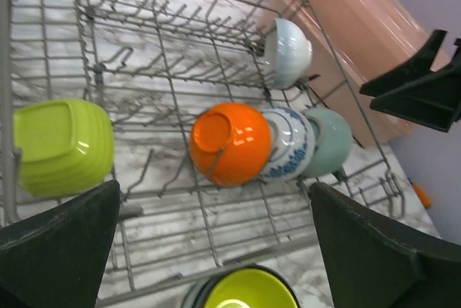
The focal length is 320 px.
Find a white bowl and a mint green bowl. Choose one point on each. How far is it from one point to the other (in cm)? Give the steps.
White bowl: pixel (291, 131), depth ≈ 44.9 cm
Mint green bowl: pixel (334, 135), depth ≈ 49.5 cm
Gap in the image plane ≈ 7.5 cm
Depth gap = 49.5 - 44.9 = 4.6 cm
Distance = sqrt(gap in the image plane^2 + depth gap^2) = sqrt(7.5^2 + 4.6^2) = 8.8 cm
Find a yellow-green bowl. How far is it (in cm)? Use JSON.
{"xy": [251, 306], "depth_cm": 35.3}
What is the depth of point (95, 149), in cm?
31.6
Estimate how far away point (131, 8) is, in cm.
59.3
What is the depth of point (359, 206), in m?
0.11
